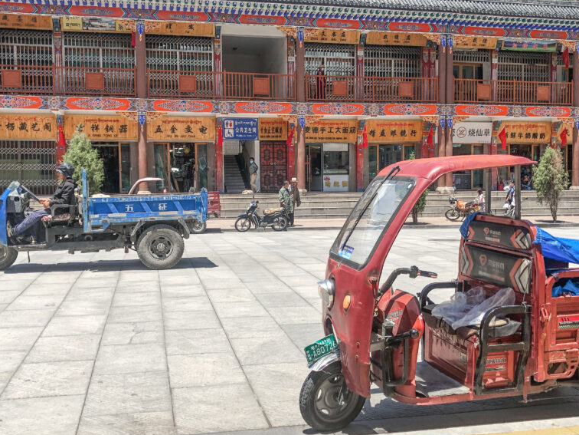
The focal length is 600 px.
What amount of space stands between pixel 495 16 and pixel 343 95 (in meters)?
7.35

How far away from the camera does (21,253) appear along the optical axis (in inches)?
509

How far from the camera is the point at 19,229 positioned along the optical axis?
1051 cm

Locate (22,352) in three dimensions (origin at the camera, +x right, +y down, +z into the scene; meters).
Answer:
(-2.65, 1.34, 6.00)

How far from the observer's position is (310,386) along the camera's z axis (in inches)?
158

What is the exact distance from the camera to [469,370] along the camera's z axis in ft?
13.1

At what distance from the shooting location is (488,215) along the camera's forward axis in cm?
463

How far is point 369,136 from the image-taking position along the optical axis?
27180mm

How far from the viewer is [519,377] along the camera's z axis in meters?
4.09

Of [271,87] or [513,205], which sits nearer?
[513,205]

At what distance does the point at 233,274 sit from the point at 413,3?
20.0 m

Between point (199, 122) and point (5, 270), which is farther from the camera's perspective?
point (199, 122)

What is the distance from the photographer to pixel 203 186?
25551 millimetres

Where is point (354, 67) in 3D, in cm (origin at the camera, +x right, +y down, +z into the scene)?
(290, -665, 2680)

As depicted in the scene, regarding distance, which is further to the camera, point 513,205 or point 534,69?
point 534,69

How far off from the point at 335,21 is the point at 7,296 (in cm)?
1961

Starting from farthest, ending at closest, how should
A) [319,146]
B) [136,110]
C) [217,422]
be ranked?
1. [319,146]
2. [136,110]
3. [217,422]

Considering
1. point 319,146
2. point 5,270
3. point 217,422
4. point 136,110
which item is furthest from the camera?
point 319,146

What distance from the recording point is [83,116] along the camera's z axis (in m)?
23.8

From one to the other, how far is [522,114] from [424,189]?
2533 centimetres

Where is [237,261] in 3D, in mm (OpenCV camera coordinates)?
(-1055, 878, 12156)

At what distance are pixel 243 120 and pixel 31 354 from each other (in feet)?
65.4

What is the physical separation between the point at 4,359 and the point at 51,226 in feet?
17.4
